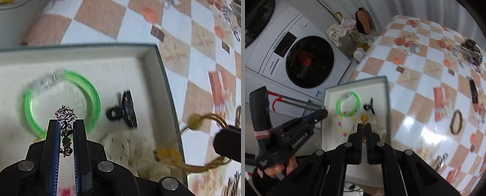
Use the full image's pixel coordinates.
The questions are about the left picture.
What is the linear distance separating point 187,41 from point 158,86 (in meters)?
0.13

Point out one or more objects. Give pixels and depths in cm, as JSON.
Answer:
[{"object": "shallow white tray", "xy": [157, 63], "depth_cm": 24.7}, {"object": "dark filigree metal trinket", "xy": [65, 114], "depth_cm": 12.7}]

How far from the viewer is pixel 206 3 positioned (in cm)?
39.7

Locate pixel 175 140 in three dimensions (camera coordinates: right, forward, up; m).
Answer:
(0.065, 0.233, -0.050)

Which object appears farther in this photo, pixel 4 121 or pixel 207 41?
pixel 207 41

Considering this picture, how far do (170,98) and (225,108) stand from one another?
0.510 feet

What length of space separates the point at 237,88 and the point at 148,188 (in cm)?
35.7

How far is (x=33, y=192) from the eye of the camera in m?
0.07

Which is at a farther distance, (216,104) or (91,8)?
(216,104)

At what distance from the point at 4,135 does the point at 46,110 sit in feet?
0.17

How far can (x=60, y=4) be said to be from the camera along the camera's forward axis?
25.3 centimetres

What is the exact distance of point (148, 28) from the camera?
29.9cm

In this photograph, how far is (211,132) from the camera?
300mm

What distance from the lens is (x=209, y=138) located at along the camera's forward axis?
0.969 feet

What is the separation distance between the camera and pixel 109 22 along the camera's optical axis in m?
0.27

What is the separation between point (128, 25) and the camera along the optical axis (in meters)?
0.28

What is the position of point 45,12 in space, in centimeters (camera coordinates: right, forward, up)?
(-10.0, 25.1, 11.8)

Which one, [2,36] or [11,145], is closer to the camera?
[11,145]
